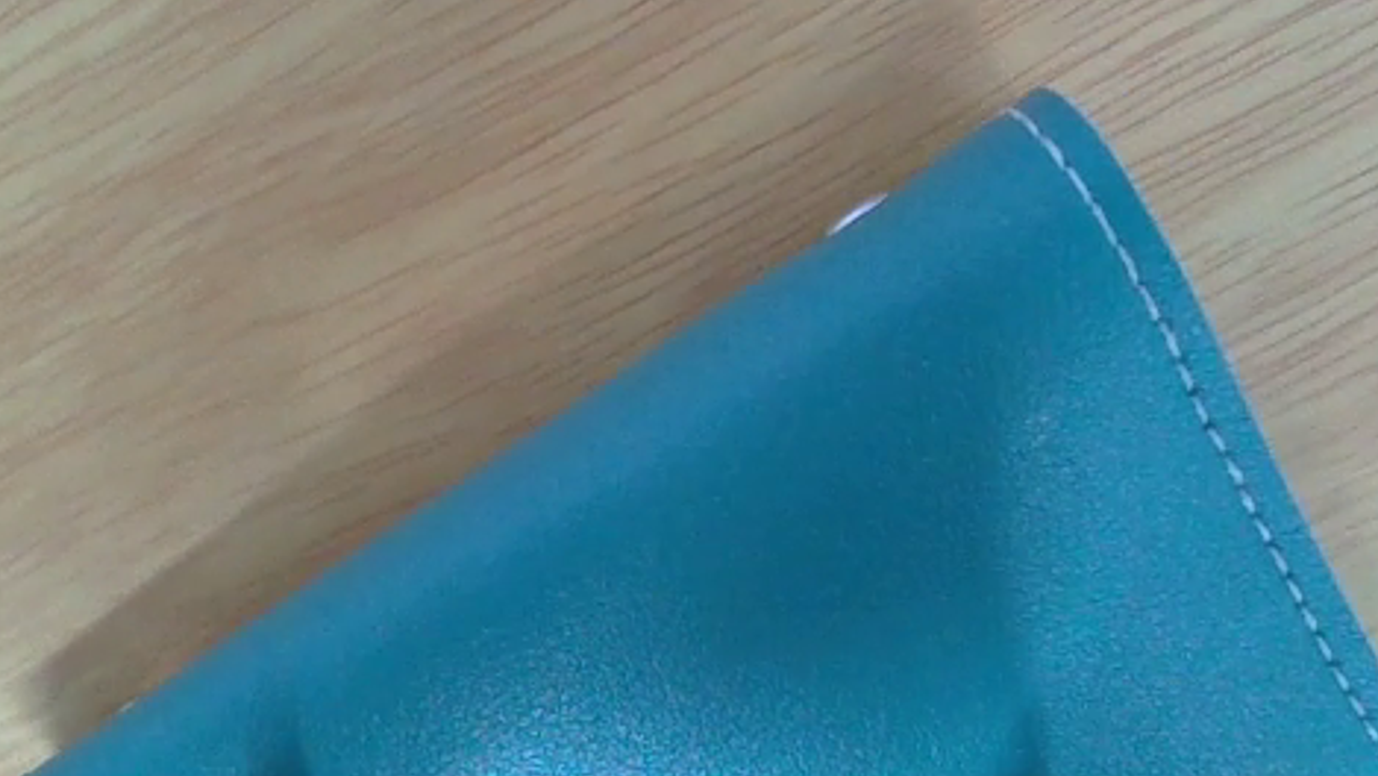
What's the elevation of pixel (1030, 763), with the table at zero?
0.6 inches.
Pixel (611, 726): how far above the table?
0.6 inches.
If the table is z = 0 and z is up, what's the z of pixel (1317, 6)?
0.0 inches.
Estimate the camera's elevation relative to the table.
3.7 inches.
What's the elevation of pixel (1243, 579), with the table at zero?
0.6 inches.
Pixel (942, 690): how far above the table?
0.6 inches.
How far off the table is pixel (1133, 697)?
0.6 inches.
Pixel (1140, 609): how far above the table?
0.6 inches.
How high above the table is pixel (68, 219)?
0.0 inches.
